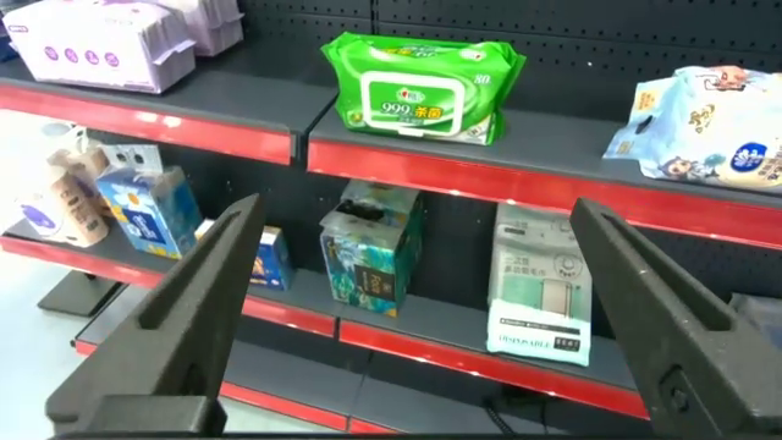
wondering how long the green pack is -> Measured end to end, the green pack is approximately 18.9 centimetres.
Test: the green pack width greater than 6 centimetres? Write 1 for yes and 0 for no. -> 1
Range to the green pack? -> From where the picture was taken, the green pack is about 42.7 centimetres away.
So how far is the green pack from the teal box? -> A straight line from the green pack to the teal box would be 29.4 centimetres long.
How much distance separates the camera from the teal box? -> The teal box appears at a camera distance of 64.2 centimetres.
